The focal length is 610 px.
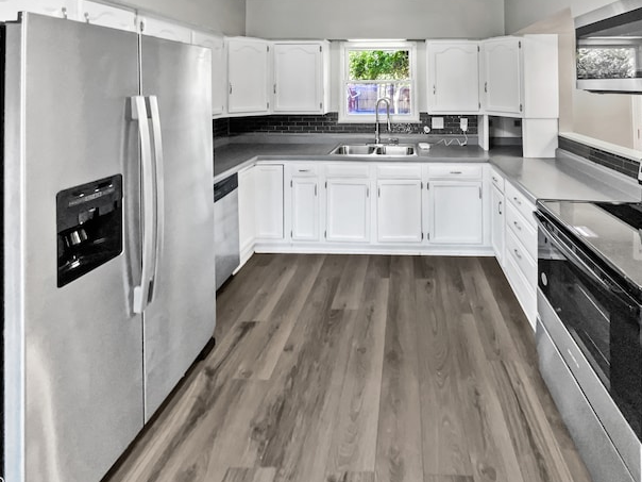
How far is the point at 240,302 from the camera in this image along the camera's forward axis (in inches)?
163

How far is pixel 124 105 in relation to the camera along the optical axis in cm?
209

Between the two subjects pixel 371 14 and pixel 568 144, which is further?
pixel 371 14

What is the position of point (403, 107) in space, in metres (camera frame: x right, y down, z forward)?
(0.83, -1.34, 6.12)

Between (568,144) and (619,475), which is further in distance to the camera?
(568,144)

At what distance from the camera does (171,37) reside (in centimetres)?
393

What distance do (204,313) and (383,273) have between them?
2.11 metres

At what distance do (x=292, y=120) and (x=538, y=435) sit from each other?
4454 millimetres

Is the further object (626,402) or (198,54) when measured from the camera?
(198,54)

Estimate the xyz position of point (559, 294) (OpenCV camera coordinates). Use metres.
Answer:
(0.97, 0.22, 2.48)

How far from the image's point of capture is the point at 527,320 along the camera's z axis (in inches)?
145

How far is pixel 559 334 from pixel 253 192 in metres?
3.33

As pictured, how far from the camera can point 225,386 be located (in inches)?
113

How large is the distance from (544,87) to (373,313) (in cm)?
243

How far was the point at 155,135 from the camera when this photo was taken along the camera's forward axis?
225 centimetres

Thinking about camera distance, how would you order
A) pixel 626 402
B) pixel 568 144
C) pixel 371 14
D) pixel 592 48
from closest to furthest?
pixel 626 402 < pixel 592 48 < pixel 568 144 < pixel 371 14

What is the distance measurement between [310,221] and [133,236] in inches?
131

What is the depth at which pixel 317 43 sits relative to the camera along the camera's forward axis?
224 inches

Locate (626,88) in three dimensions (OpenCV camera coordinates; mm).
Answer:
(1096, -545, 2192)

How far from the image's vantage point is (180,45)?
2.65m

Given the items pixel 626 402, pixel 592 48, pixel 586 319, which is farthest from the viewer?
pixel 592 48

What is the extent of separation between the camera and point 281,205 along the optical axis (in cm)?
541

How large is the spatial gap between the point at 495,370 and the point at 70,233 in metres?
2.13
